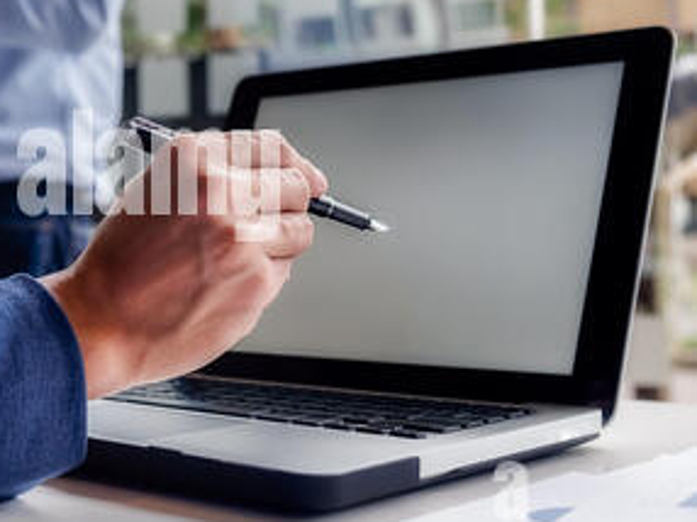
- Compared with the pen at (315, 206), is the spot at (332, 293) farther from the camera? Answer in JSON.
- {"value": true}
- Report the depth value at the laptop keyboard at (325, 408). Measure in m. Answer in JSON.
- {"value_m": 0.999}
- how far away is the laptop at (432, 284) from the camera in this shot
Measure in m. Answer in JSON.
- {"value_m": 1.053}
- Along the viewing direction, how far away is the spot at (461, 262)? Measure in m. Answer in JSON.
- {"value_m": 1.047}
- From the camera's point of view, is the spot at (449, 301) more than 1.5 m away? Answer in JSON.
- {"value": false}
